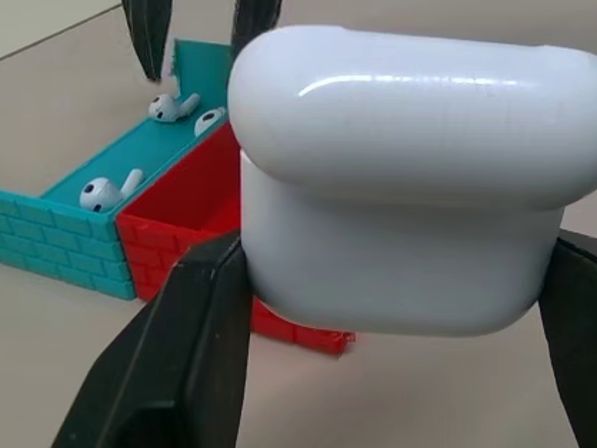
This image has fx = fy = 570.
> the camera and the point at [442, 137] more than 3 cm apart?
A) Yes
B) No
A)
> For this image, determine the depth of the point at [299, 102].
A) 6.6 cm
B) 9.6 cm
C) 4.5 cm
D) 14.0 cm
A)
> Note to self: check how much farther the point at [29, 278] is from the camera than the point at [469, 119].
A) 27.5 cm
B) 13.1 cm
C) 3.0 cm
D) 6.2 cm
B)
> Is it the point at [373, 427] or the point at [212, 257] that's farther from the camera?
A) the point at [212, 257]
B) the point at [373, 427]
B)
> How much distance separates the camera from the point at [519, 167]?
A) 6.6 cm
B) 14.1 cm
A)
